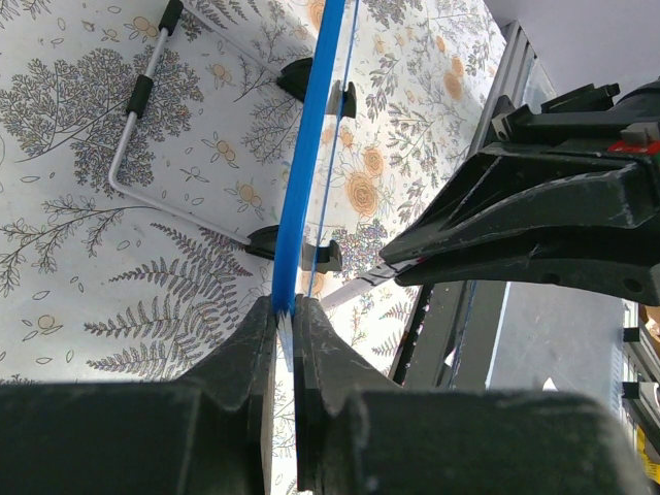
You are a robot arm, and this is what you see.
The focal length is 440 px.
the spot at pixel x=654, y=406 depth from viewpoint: 31.8 in.
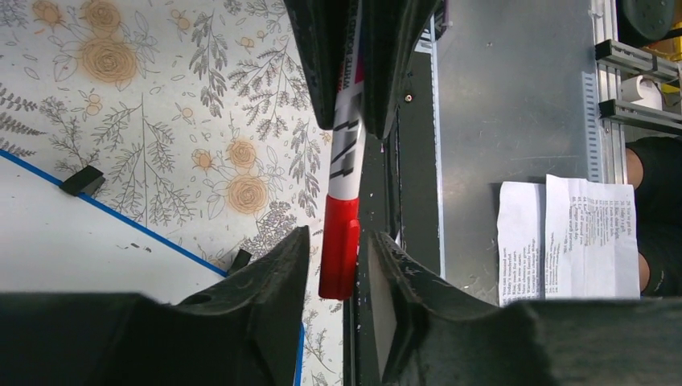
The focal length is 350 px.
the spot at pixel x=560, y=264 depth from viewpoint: 21.0 in.
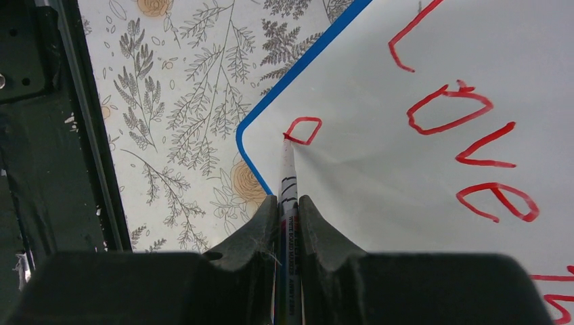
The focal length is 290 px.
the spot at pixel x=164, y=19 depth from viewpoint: 9.7 in.
